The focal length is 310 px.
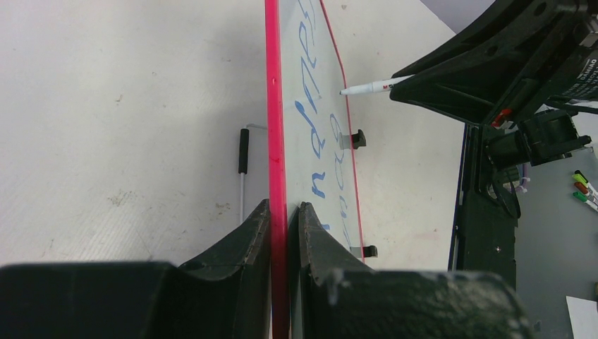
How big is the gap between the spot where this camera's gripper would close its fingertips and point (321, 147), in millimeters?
77

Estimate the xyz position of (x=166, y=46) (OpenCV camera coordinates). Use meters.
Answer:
(-0.149, -0.145, 0.346)

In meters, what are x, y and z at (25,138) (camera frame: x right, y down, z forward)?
(-0.239, -0.030, 0.265)

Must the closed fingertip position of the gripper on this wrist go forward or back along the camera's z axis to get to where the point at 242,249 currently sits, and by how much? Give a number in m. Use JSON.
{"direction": "back", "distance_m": 0.062}

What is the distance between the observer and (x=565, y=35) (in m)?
0.19

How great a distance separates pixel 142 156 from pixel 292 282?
0.25 meters

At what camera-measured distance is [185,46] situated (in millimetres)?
357

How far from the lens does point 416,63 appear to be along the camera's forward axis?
255 millimetres

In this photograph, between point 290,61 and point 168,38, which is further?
point 168,38

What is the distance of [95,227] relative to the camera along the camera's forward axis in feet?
0.89

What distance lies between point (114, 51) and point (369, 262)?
38.4 centimetres

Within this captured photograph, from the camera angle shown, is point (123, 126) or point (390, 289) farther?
point (123, 126)

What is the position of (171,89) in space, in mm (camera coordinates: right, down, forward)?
(-139, -93, 336)

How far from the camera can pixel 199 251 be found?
30.7cm

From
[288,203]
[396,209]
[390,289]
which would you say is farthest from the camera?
[396,209]

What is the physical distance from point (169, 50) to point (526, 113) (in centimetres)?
35.4

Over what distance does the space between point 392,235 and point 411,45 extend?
367 mm

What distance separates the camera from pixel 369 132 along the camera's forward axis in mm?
459

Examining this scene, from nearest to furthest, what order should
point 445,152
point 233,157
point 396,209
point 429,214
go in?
point 233,157 < point 396,209 < point 429,214 < point 445,152

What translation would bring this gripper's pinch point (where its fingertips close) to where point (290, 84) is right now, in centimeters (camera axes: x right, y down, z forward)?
(0.2, -6.3, 0.8)

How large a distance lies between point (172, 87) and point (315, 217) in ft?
0.93

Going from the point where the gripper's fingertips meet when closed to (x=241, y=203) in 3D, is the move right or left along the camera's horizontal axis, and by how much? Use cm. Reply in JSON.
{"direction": "left", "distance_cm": 5.7}

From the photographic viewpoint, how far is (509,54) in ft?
0.67

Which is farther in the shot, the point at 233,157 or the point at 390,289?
the point at 233,157

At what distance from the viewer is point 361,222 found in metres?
0.41

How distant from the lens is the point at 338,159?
28.2 cm

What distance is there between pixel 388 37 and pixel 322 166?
0.44m
